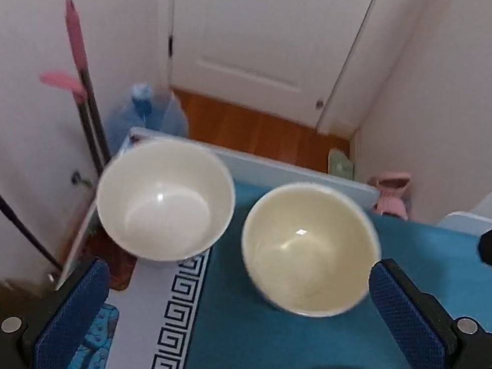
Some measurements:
Depth reading at the white bowl @ (164, 196)? Answer in a sentence.
Answer:
Along the camera's viewing axis, the white bowl @ (164, 196) is 9.8 inches out.
Planning a pinch grasp: is the white bowl @ (164, 196) narrower than the 6 inches finger gap?
Answer:
yes
